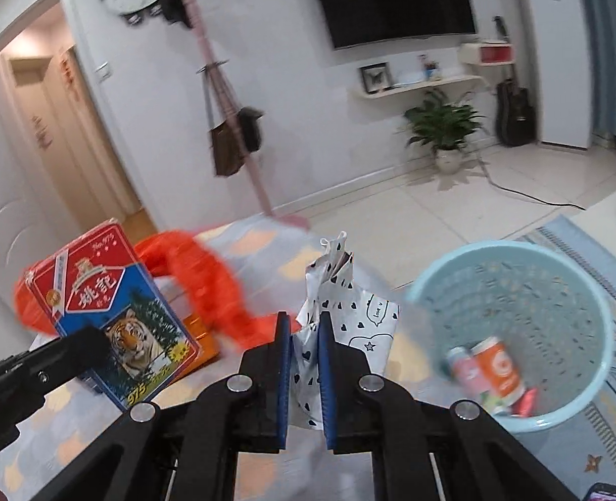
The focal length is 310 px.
1. Estimate how far from the lens the potted green plant seen at (444, 123) is. Use feet. Digits only.
5.4
2. Find the depth of the point at (272, 124). Use feet. Digits only.
5.6
3. From the camera's viewpoint, is the point at (218, 152) closer in than the point at (418, 373)? Return a boolean.
false
4. Which of the point at (389, 244) and the point at (340, 127) is the camera farther from?
point at (340, 127)
5. Seen from the camera, which is farther off, the point at (404, 75) or the point at (186, 45)?
point at (404, 75)
6. What is the distance between the point at (418, 373) and the potted green plant seen at (444, 123), measured point to point in feet? Digits only.
6.1
